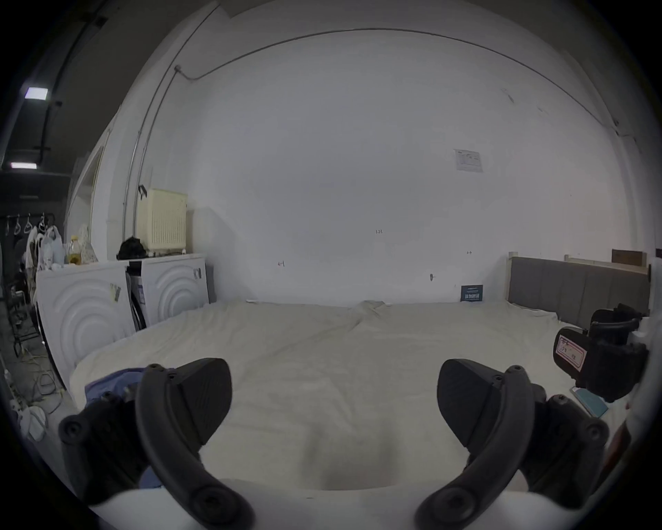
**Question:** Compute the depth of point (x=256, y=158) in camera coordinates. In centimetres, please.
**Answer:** It's about 126.9 cm away.

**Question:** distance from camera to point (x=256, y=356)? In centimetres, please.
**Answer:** It's 55.9 cm away.

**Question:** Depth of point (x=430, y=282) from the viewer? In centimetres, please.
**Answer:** 113.7 cm.

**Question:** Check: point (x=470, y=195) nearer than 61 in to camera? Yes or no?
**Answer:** yes

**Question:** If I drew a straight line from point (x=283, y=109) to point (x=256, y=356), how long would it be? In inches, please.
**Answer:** 64.9 in

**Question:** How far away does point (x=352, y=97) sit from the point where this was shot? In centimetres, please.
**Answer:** The depth is 110.0 cm.

